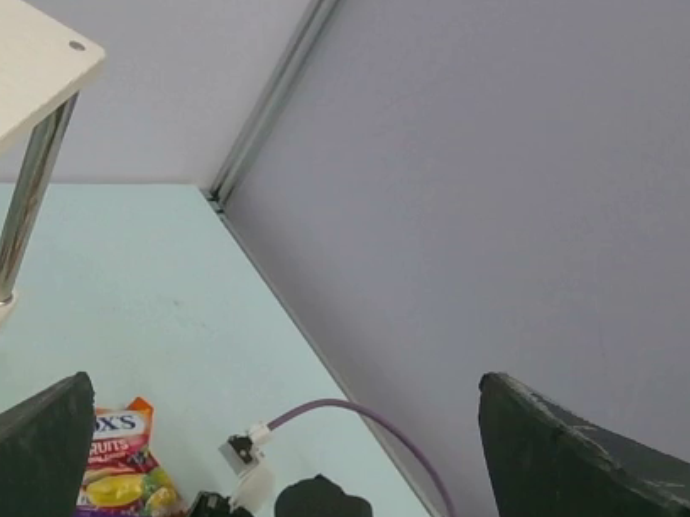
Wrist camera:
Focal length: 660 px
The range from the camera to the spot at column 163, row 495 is 24.0 inches.
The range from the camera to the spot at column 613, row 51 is 29.3 inches.
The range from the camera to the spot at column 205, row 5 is 33.7 inches.
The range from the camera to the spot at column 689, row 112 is 27.6 inches.
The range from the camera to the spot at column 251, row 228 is 44.0 inches.
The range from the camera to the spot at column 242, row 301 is 37.4 inches.
